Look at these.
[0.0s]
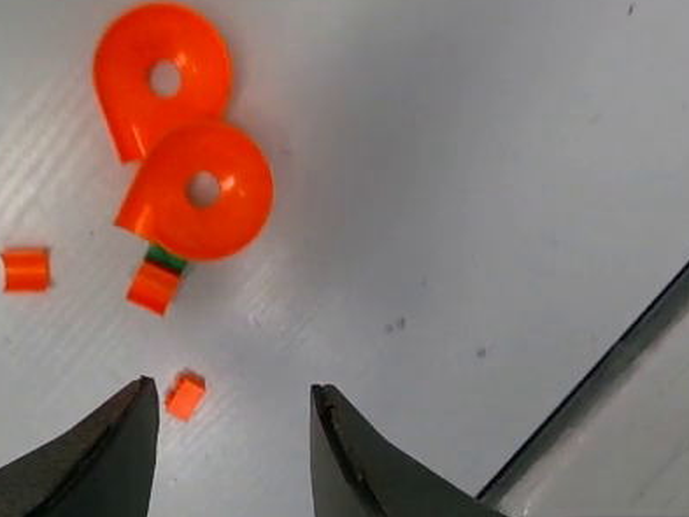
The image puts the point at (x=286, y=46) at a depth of 0.260 m.
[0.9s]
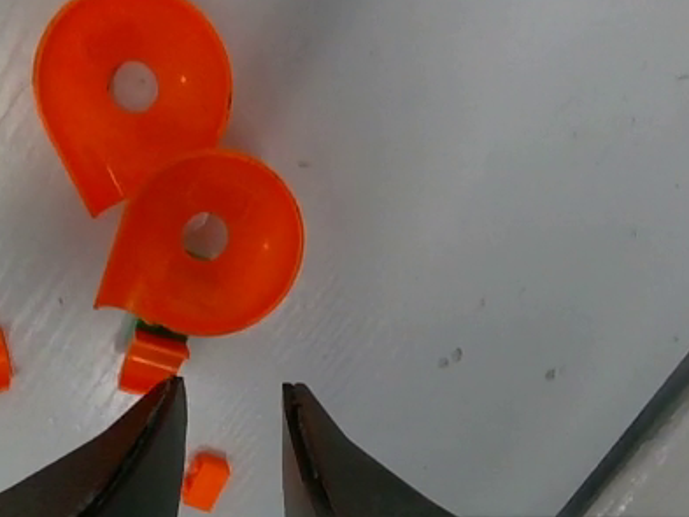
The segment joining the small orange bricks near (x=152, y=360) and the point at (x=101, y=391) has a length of 0.026 m.
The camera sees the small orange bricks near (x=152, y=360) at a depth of 0.186 m.
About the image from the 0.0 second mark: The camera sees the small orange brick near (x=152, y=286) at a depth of 0.248 m.
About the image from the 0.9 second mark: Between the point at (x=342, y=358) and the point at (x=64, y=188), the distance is 0.100 m.
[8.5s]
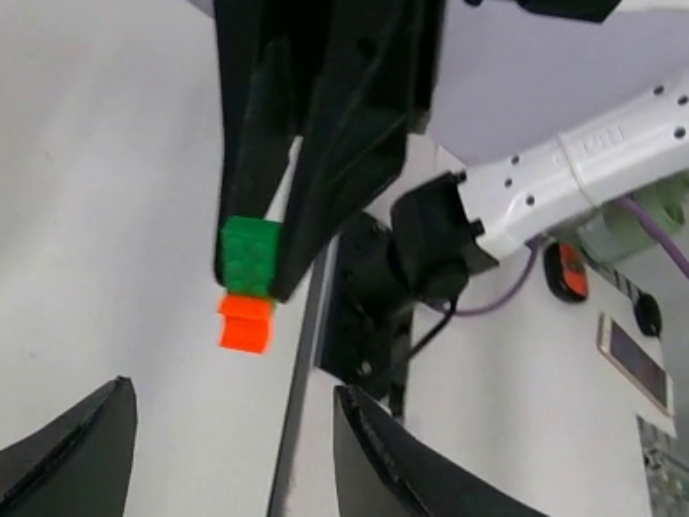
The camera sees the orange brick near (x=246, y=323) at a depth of 0.217 m.
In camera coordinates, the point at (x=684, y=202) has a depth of 1.055 m.
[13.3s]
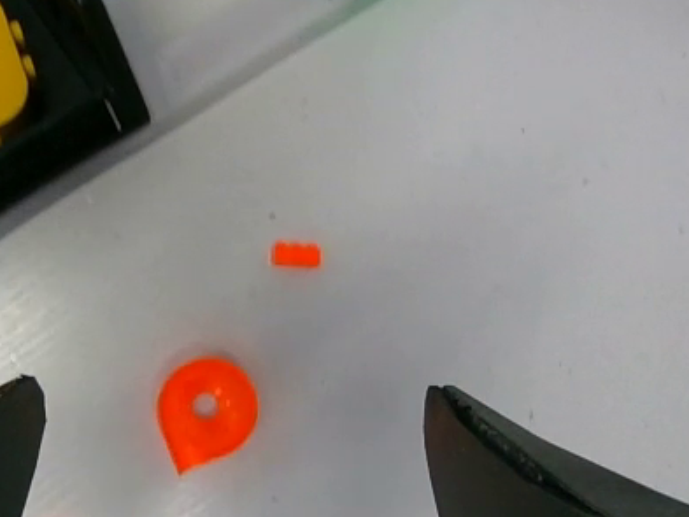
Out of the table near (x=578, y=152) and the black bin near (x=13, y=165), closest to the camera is the black bin.
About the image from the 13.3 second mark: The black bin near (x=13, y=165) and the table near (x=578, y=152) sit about 0.304 m from each other.
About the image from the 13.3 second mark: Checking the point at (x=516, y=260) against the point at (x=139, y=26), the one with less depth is the point at (x=139, y=26).
